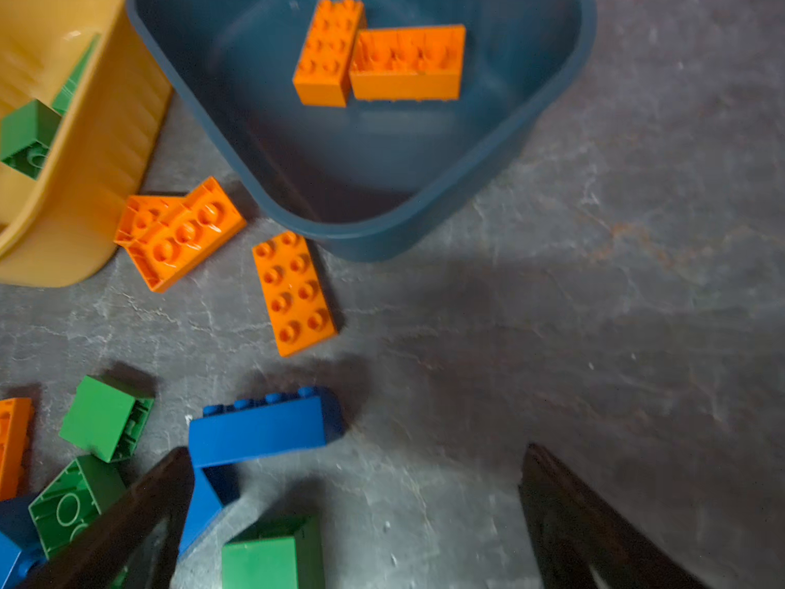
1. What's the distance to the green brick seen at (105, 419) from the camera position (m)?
Depth: 0.187 m.
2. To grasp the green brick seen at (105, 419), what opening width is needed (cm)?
About 4.1 cm, judging by the image.
